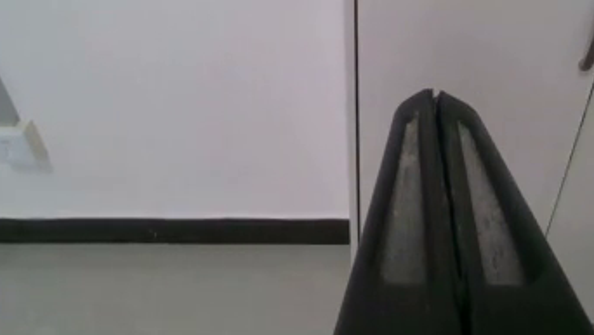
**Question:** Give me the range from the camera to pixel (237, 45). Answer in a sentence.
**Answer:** Pixel (237, 45) is at a depth of 775 millimetres.

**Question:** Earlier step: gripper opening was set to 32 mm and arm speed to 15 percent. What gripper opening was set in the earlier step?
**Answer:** 32 mm

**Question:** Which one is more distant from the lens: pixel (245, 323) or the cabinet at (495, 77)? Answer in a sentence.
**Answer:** Given pixel (245, 323) and the cabinet at (495, 77), the farther one from the lens is pixel (245, 323).

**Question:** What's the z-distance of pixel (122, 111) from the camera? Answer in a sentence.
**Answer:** Pixel (122, 111) appears at a camera distance of 875 millimetres.

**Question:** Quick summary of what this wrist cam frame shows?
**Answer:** A closed dark gripper points toward a white wall with a dark baseboard, a pale cabinet-like panel on the right and a grey floor below.

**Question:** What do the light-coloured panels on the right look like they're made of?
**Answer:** Smooth painted or laminated board

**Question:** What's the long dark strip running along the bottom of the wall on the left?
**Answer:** It's a baseboard.

